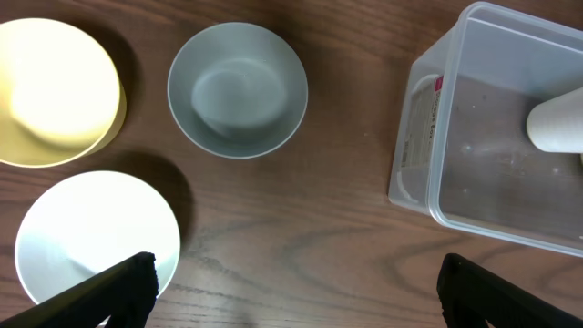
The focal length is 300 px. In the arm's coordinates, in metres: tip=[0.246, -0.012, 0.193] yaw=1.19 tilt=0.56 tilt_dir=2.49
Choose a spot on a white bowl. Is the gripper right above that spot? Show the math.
White bowl: at (100, 219)
Going straight down, the gripper lands at: (257, 214)
Gap right in the picture ≈ -0.145 m
Gap up in the picture ≈ -0.004 m
Picture right, in the arm's axes = (cos(yaw), sin(yaw)) = (cos(1.19), sin(1.19)) = (0.372, 0.928)
Picture up, in the arm's axes = (-sin(yaw), cos(yaw)) = (-0.928, 0.372)
Move = gap right × picture right + gap up × picture up = -0.145 × (0.372, 0.928) + (-0.004) × (-0.928, 0.372) = (-0.050, -0.136) m
Target = tip + move = (0.246, -0.012) + (-0.050, -0.136) = (0.196, -0.148) m
Distance to move = √((-0.050)² + (-0.136)²) = 0.145 m
Lined up (within 0.02 m)? 0.145 ≥ 0.02, so no
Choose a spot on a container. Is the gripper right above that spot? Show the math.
Container: at (496, 188)
Going straight down, the gripper lands at: (257, 214)
Gap right in the picture ≈ 0.273 m
Gap up in the picture ≈ 0.029 m
Picture right, in the arm's axes = (cos(yaw), sin(yaw)) = (cos(1.19), sin(1.19)) = (0.372, 0.928)
Picture up, in the arm's axes = (-sin(yaw), cos(yaw)) = (-0.928, 0.372)
Move = gap right × picture right + gap up × picture up = 0.273 × (0.372, 0.928) + 0.029 × (-0.928, 0.372) = (0.075, 0.264) m
Target = tip + move = (0.246, -0.012) + (0.075, 0.264) = (0.321, 0.252) m
Distance to move = √(0.075² + 0.264²) = 0.274 m
Lined up (within 0.02 m)? 0.274 ≥ 0.02, so no
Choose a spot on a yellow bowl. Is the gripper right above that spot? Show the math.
Yellow bowl: at (61, 89)
Going straight down, the gripper lands at: (257, 214)
Gap right in the picture ≈ -0.186 m
Gap up in the picture ≈ 0.115 m
Picture right, in the arm's axes = (cos(yaw), sin(yaw)) = (cos(1.19), sin(1.19)) = (0.372, 0.928)
Picture up, in the arm's axes = (-sin(yaw), cos(yaw)) = (-0.928, 0.372)
Move = gap right × picture right + gap up × picture up = -0.186 × (0.372, 0.928) + 0.115 × (-0.928, 0.372) = (-0.176, -0.130) m
Target = tip + move = (0.246, -0.012) + (-0.176, -0.130) = (0.070, -0.142) m
Distance to move = √((-0.176)² + (-0.130)²) = 0.219 m
Lined up (within 0.02 m)? 0.219 ≥ 0.02, so no
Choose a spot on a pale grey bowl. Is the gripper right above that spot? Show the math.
Pale grey bowl: at (238, 81)
Going straight down, the gripper lands at: (257, 214)
Gap right in the picture ≈ -0.023 m
Gap up in the picture ≈ 0.134 m
Picture right, in the arm's axes = (cos(yaw), sin(yaw)) = (cos(1.19), sin(1.19)) = (0.372, 0.928)
Picture up, in the arm's axes = (-sin(yaw), cos(yaw)) = (-0.928, 0.372)
Move = gap right × picture right + gap up × picture up = -0.023 × (0.372, 0.928) + 0.134 × (-0.928, 0.372) = (-0.133, 0.029) m
Target = tip + move = (0.246, -0.012) + (-0.133, 0.029) = (0.113, 0.017) m
Distance to move = √((-0.133)² + 0.029²) = 0.136 m
Lined up (within 0.02 m)? 0.136 ≥ 0.02, so no
